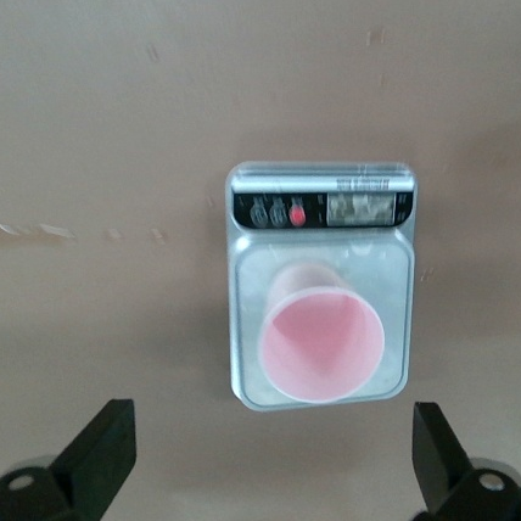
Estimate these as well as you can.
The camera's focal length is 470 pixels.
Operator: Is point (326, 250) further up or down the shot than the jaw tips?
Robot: up
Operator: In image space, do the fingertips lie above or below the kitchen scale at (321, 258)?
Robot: below
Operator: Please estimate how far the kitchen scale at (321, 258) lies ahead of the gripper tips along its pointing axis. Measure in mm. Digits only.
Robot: 198
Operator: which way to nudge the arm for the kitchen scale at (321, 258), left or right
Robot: right
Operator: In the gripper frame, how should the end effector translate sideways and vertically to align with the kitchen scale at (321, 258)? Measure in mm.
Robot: 22 right and 26 up
